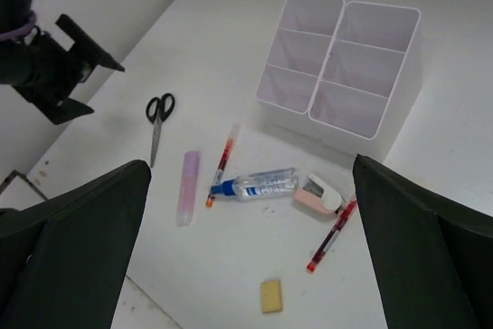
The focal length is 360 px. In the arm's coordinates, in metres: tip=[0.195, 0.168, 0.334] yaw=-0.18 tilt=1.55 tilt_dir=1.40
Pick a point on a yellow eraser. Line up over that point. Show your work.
Yellow eraser: pixel (272, 303)
Spot straight below the gripper: (372, 308)
Offset right in the image ≈ -0.110 m
Offset up in the image ≈ 0.013 m
Image right, in the arm's axes = (cos(yaw), sin(yaw)) = (cos(-0.18), sin(-0.18)) = (0.984, -0.179)
Image up, in the arm's axes = (-sin(yaw), cos(yaw)) = (0.179, 0.984)
Move = offset right · image right + offset up · image up = -0.110 · (0.984, -0.179) + 0.013 · (0.179, 0.984) = (-0.106, 0.032) m
New position = tip + move = (0.195, 0.168) + (-0.106, 0.032) = (0.089, 0.200) m
Distance to move = √((-0.106)² + 0.032²) = 0.111 m
Lined up already (within 0.02 m)? 0.111 ≥ 0.02, so no
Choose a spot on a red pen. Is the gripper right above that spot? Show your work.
Red pen: pixel (350, 208)
Spot straight below the gripper: (372, 308)
Offset right in the image ≈ -0.004 m
Offset up in the image ≈ 0.111 m
Image right, in the arm's axes = (cos(yaw), sin(yaw)) = (cos(-0.18), sin(-0.18)) = (0.984, -0.179)
Image up, in the arm's axes = (-sin(yaw), cos(yaw)) = (0.179, 0.984)
Move = offset right · image right + offset up · image up = -0.004 · (0.984, -0.179) + 0.111 · (0.179, 0.984) = (0.016, 0.110) m
New position = tip + move = (0.195, 0.168) + (0.016, 0.110) = (0.211, 0.278) m
Distance to move = √(0.016² + 0.110²) = 0.111 m
Lined up (within 0.02 m)? 0.111 ≥ 0.02, so no
